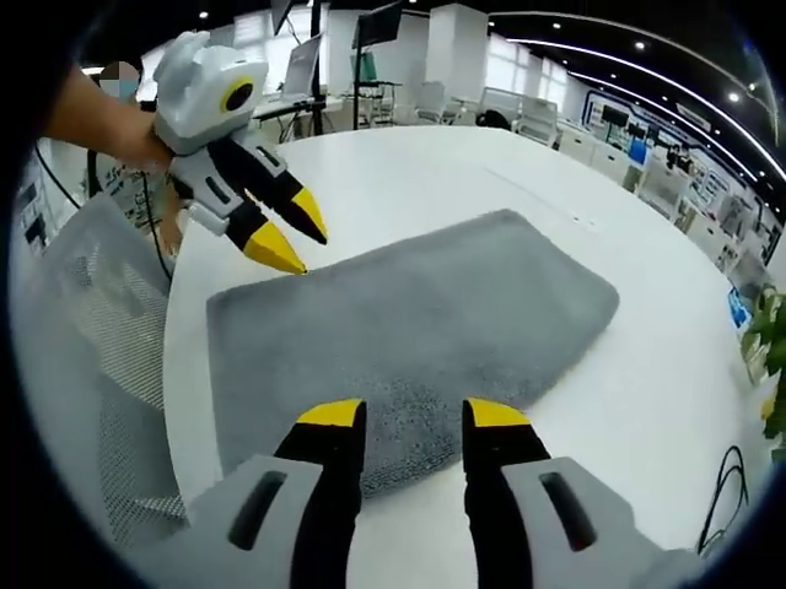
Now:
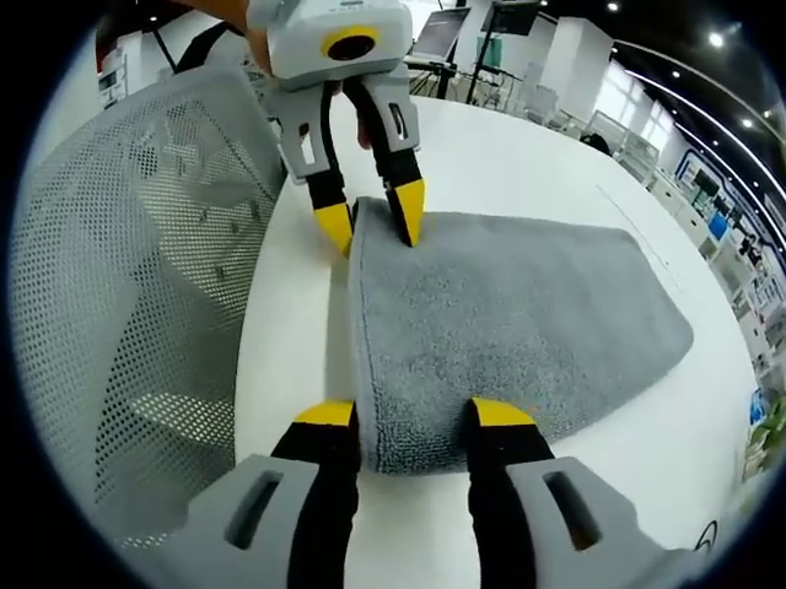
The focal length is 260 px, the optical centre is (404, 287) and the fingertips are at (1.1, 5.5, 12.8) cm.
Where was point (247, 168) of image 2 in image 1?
[139, 286]
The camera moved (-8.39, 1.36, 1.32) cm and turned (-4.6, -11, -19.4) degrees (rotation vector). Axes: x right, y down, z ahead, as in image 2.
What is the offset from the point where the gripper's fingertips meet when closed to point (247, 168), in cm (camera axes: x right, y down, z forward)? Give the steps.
Same point in image 1: (139, 286)
Lens distortion: too large to triangulate
Depth by eye ≈ 21.6 cm
Right of the camera ≈ -16.6 cm
Down from the camera ≈ -12.6 cm
Offset = (right, down, depth) − fingertips = (-16.6, -12.6, 21.6) − (1.1, 5.5, 12.8) = (-17.7, -18.1, 8.8) cm
Would closing now pinch that exact spot? no
